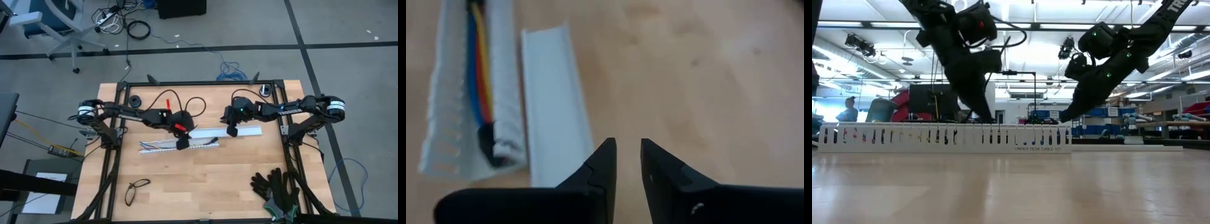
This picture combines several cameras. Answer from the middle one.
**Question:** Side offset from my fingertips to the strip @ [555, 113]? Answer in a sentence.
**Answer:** The left-right offset of the strip @ [555, 113] with respect to the end effector is 0.060 meters to the left.

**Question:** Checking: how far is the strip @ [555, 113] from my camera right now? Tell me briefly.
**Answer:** The scene depth at the strip @ [555, 113] is 0.196 meters.

